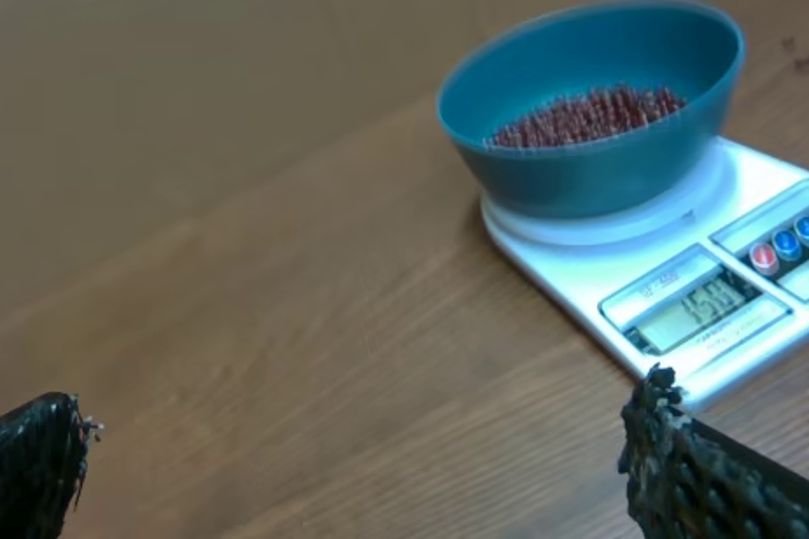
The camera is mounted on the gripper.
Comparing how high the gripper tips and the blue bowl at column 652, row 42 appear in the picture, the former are lower.
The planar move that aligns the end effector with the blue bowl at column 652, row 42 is 18.8 centimeters right and 1.8 centimeters up.
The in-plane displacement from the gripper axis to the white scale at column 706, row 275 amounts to 17.7 centimeters right and 7.7 centimeters down.
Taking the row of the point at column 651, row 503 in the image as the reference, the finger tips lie above it.
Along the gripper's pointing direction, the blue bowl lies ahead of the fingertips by 30.9 centimeters.
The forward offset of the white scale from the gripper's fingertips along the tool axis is 17.7 centimeters.
